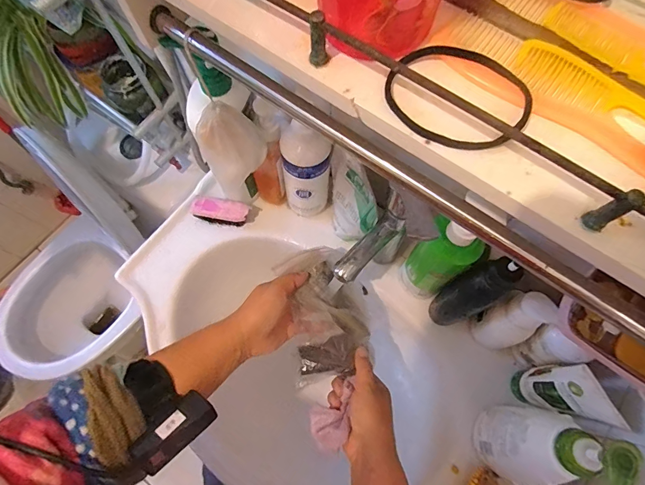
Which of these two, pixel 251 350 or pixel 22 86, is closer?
pixel 251 350

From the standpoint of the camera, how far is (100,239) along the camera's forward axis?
1.206 m

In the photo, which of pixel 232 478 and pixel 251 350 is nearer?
pixel 251 350

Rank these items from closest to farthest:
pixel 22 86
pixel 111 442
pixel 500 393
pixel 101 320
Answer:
pixel 111 442
pixel 500 393
pixel 22 86
pixel 101 320

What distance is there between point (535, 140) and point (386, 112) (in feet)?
0.290

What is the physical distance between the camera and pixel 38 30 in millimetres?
646

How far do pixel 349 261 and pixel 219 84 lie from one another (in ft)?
0.830

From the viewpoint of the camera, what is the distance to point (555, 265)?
34.4 centimetres

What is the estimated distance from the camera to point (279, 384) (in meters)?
0.532

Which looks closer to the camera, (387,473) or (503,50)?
(503,50)

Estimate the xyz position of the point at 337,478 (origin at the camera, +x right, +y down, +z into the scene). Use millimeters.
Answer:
(20, 306, 495)

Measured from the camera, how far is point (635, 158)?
21.5 centimetres

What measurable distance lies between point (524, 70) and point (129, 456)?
0.419m

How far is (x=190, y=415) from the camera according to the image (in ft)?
1.146

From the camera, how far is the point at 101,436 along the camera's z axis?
316mm

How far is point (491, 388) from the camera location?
527 millimetres

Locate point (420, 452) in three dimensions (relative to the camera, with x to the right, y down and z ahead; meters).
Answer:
(0.136, 0.292, 0.531)

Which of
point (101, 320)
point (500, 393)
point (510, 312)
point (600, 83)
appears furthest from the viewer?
point (101, 320)

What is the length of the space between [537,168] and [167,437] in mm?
357

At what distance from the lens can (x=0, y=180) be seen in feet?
4.136

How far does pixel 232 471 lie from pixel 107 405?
25.1 centimetres

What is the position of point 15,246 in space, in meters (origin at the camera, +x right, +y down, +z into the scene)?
(-1.194, 0.015, 1.483)

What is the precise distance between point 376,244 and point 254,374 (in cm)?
24.8
